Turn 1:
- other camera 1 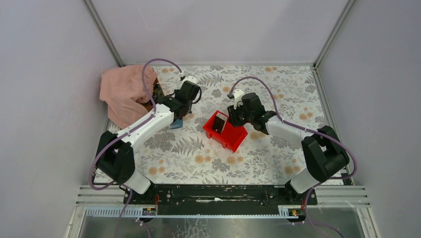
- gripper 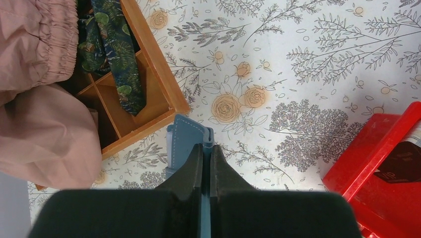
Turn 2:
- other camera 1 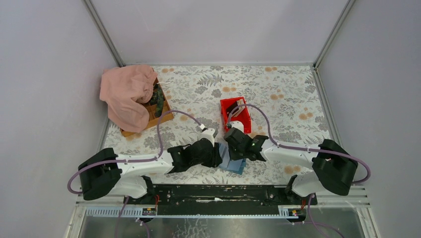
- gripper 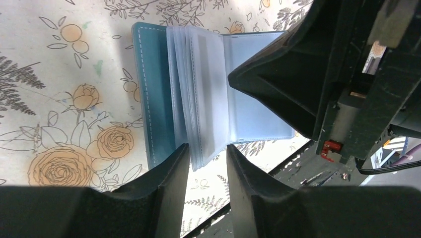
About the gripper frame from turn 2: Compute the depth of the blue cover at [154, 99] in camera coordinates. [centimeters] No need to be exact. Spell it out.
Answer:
fourteen centimetres
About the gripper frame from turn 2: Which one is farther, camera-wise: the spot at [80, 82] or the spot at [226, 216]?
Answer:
the spot at [226, 216]
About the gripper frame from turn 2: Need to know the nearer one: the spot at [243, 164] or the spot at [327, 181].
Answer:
the spot at [243, 164]
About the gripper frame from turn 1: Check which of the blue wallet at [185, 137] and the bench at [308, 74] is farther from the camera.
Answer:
the bench
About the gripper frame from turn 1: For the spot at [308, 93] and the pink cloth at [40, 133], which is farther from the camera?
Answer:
the spot at [308, 93]
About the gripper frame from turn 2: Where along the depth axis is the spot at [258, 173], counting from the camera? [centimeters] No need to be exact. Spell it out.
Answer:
nine centimetres
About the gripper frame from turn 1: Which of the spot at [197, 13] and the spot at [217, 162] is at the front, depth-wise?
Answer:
the spot at [217, 162]
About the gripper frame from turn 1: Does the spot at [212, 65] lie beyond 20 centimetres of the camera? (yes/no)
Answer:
yes
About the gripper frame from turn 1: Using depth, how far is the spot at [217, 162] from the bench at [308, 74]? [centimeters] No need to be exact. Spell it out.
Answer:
twenty-one centimetres
